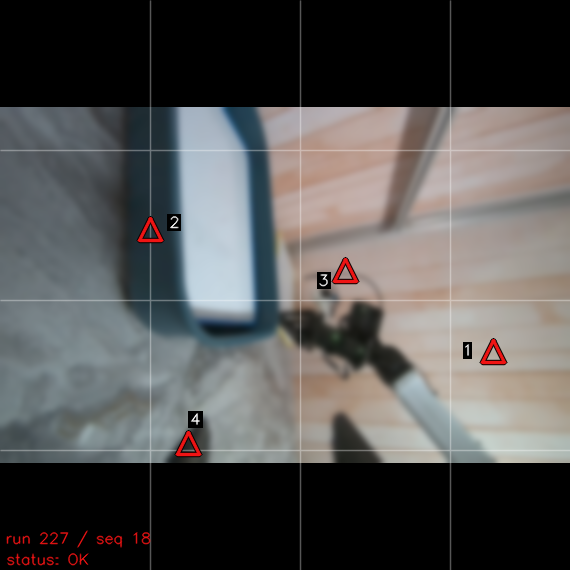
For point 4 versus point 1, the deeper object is point 1.
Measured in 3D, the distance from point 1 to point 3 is 47 cm.
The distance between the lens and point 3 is 82 cm.
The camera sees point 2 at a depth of 17 cm.
